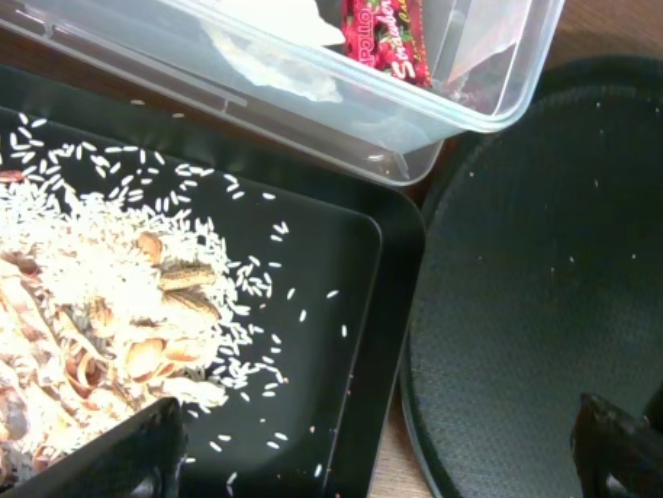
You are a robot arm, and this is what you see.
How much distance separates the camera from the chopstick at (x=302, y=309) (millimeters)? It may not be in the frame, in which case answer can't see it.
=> can't see it
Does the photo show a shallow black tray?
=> Yes.
